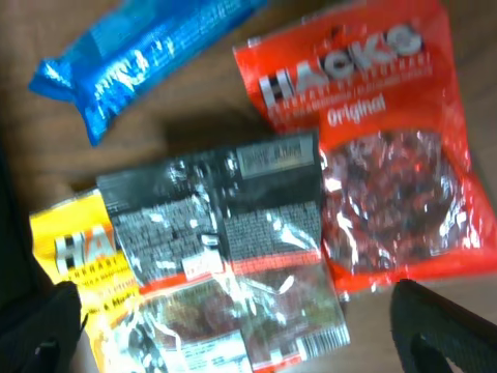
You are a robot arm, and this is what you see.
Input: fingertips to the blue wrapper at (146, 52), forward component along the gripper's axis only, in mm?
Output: 123
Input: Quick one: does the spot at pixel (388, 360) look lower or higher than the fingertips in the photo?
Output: lower
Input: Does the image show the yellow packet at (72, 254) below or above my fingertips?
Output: above
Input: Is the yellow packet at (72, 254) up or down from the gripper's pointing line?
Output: down
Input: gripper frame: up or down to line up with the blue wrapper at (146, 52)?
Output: up
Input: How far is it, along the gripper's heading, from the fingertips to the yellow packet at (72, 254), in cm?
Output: 9
